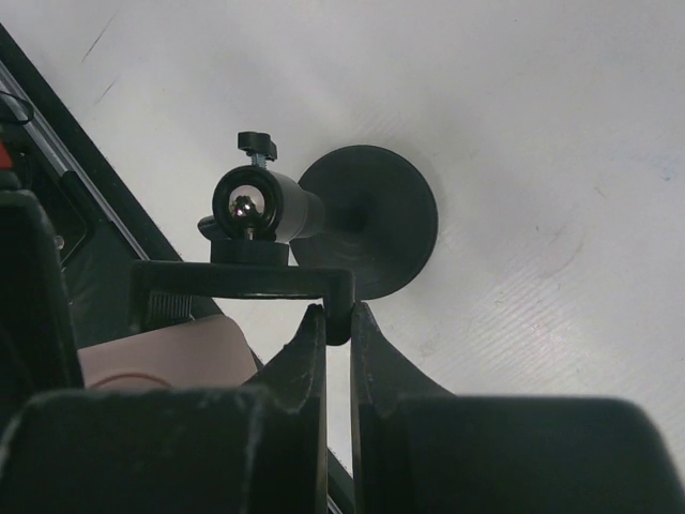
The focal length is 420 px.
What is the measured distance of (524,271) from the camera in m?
0.282

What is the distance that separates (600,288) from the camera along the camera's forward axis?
0.884 ft

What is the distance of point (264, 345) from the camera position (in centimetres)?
33.9

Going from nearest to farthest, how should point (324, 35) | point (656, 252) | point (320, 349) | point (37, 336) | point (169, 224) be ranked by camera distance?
point (37, 336), point (320, 349), point (656, 252), point (324, 35), point (169, 224)

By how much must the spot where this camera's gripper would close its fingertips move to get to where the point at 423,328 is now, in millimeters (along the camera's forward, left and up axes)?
(153, -59, -30)

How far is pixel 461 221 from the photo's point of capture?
29.2 centimetres

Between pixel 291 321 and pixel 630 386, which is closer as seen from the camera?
pixel 630 386

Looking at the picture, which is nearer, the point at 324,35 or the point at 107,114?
the point at 324,35

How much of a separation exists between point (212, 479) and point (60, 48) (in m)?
0.486

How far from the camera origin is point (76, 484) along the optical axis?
3.0 cm

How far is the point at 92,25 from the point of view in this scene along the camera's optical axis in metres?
0.373

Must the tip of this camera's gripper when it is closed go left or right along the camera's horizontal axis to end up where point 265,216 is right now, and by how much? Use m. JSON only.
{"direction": "left", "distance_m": 0.025}

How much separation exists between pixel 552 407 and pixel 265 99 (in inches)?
13.26

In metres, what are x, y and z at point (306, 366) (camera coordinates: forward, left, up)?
(0.090, 0.008, -0.022)

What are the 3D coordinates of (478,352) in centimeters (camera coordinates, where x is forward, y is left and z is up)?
(29.3, -9.5, -6.3)

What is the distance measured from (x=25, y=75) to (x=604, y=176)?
50.7 cm

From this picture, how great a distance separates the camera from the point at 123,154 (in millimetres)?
370

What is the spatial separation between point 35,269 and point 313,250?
0.229 meters

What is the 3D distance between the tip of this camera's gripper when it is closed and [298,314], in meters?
0.185

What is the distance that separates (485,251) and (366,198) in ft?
0.295

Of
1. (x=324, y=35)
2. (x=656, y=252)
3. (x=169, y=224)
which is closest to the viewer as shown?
(x=656, y=252)

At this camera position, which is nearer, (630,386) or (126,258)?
(630,386)

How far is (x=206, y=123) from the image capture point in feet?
1.131

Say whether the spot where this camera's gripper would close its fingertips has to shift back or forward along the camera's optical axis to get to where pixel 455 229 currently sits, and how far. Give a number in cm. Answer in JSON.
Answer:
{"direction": "forward", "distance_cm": 14.4}

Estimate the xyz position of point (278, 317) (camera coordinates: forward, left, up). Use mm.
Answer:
(335, 52, -44)

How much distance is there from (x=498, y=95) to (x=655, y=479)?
0.965 feet

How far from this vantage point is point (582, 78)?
0.267 meters
